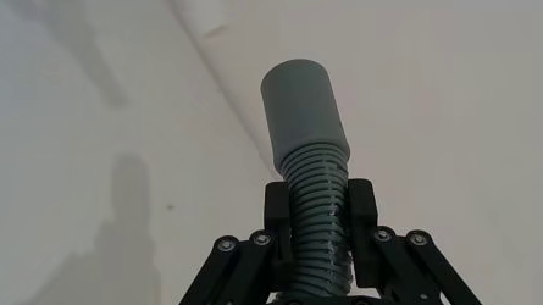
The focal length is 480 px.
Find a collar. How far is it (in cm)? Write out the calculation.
Pixel: (298, 105)
Edges: (268, 123), (336, 104)
Size in the image = sqrt((336 - 268)^2 + (123 - 104)^2) = 71 px
Actual size ≈ 2.6 cm
Depth = focal length * actual size / size in the image = 480 * 2.6 / 71 = 17.6 cm
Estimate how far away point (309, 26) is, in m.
0.47
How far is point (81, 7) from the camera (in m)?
0.41
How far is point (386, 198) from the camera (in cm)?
46.5
